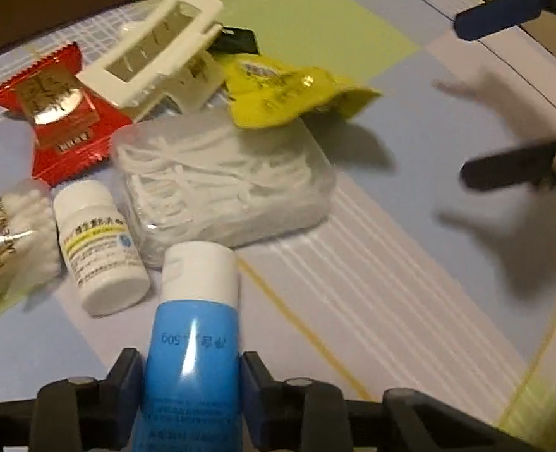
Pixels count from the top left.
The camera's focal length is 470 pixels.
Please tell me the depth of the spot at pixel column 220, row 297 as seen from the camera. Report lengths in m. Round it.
0.15
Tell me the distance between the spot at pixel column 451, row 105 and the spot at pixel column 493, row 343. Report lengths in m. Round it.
0.16
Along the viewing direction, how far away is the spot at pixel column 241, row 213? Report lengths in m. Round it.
0.17
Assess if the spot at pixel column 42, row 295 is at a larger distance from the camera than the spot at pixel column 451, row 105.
No
